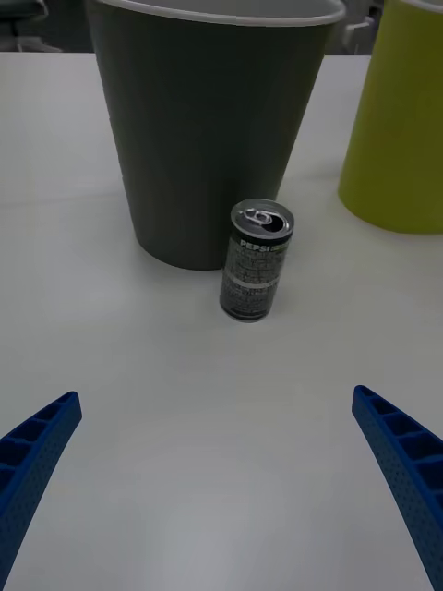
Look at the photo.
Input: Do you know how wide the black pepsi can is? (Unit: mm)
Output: 48 mm.
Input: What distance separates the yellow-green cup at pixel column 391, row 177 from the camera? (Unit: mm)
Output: 430 mm.
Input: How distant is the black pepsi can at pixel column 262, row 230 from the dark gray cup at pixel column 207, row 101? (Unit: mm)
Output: 100 mm.
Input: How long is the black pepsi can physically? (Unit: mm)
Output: 113 mm.
